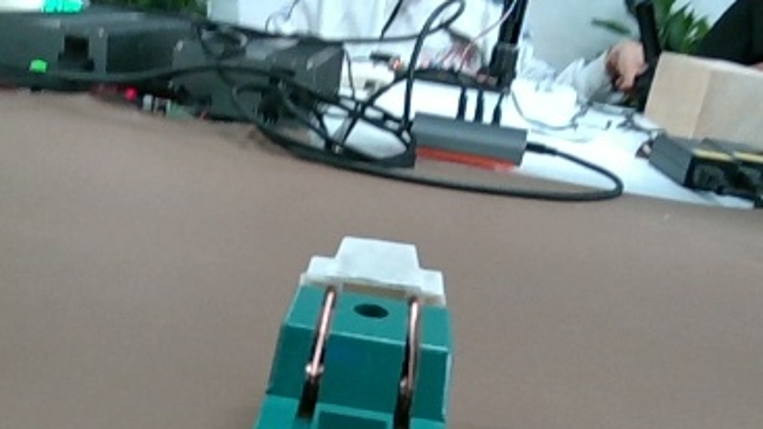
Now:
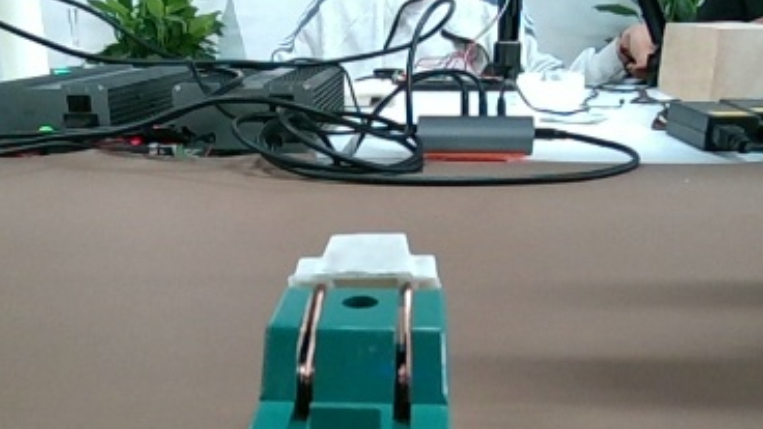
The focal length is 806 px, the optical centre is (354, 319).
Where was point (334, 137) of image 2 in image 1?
[328, 119]
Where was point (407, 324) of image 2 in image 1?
[412, 337]
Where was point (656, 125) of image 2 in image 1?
[639, 153]
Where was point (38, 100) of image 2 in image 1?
[35, 35]
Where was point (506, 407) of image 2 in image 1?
[485, 423]
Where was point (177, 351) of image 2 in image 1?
[168, 322]
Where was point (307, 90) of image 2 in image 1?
[310, 68]
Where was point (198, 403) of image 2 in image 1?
[188, 379]
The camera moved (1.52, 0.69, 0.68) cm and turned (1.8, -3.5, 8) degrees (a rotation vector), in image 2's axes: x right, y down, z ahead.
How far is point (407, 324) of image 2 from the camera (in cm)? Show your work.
Match in image 1: (412, 337)
Lens distortion: small
Corrected for the turn = (412, 337) rotated by (-1.8, 3.5, -8) degrees = (465, 351)
Shift in x = 465 - 407 = 58 px
Pixels from centre = 465 - 354 = 111 px
Depth = (focal length · move right - pixels from centre · move ahead) / shift = (806 · 1.52 - 111 · 0.68) / 58 = (1225.12 - 75.48) / 58 = 1149.64 / 58 = 19.8 cm
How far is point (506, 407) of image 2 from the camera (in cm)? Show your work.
Match in image 1: (485, 423)
Lens distortion: small
Corrected for the turn = (485, 423) rotated by (-1.8, 3.5, -8) degrees = (552, 427)
Shift in x = 552 - 506 = 46 px
Pixels from centre = 552 - 354 = 198 px
Depth = (focal length · move right - pixels from centre · move ahead) / shift = (806 · 1.52 - 198 · 0.68) / 46 = (1225.12 - 134.64) / 46 = 1090.48 / 46 = 23.7 cm
